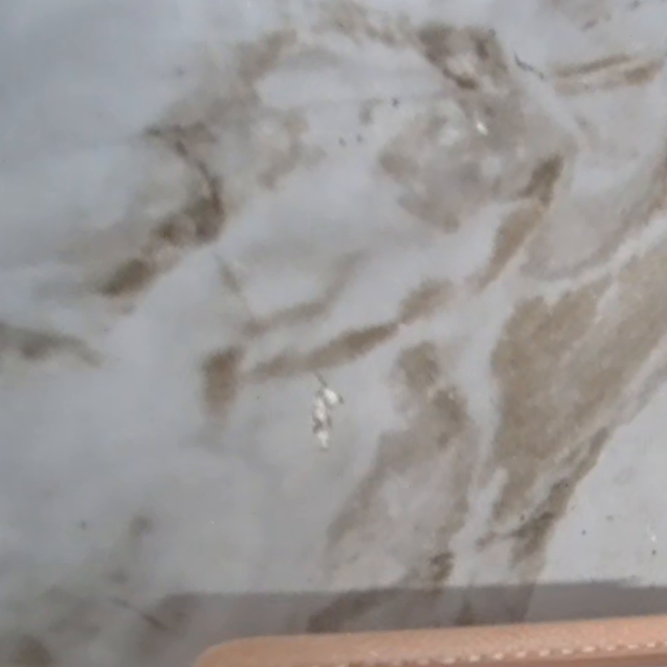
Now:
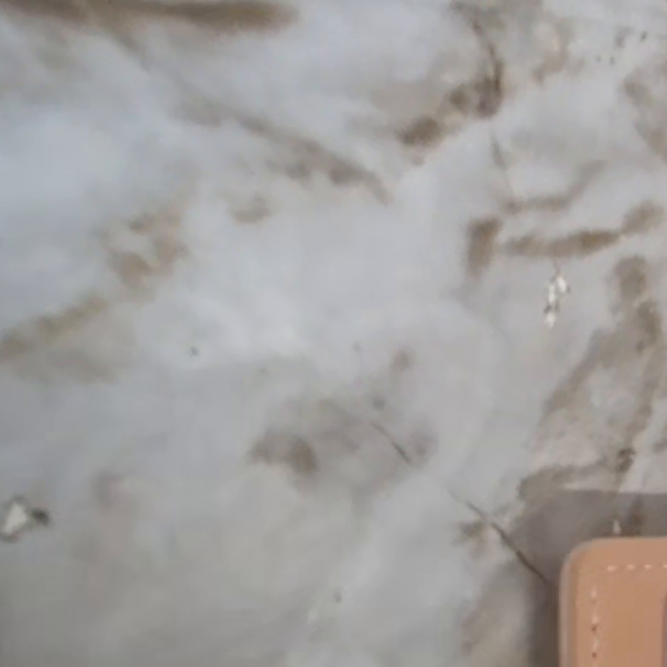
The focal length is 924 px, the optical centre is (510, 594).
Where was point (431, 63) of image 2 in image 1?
[128, 201]
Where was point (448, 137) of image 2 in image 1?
[163, 274]
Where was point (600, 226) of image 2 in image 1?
[371, 321]
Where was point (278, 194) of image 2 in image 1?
out of view
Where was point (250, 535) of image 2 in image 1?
out of view
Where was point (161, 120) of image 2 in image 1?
out of view
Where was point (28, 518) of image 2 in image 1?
out of view
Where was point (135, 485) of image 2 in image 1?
out of view
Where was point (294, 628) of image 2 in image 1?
out of view
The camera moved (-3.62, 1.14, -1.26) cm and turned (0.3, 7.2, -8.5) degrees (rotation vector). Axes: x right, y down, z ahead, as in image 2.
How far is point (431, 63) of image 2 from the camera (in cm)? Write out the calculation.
Same point in image 1: (128, 201)
Lens distortion: small, but non-square pixels can throw off triangulation
Depth ≈ 10.3 cm
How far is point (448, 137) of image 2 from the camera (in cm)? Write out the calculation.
Same point in image 1: (163, 274)
Lens distortion: small, but non-square pixels can throw off triangulation
Depth ≈ 10.4 cm
